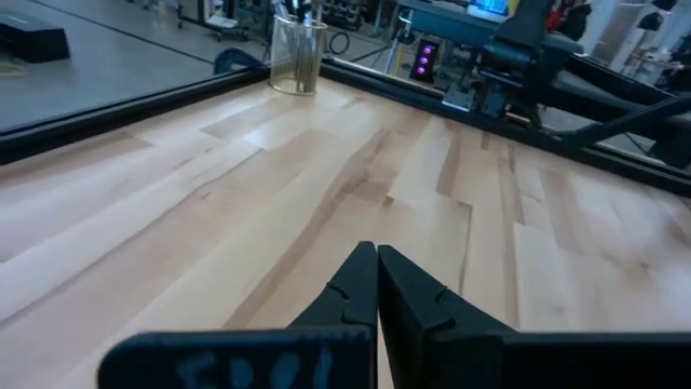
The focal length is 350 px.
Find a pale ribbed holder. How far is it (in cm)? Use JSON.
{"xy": [298, 39], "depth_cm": 51.4}
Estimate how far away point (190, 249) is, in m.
0.242
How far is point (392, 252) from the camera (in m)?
0.098
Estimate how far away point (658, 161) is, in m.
0.614
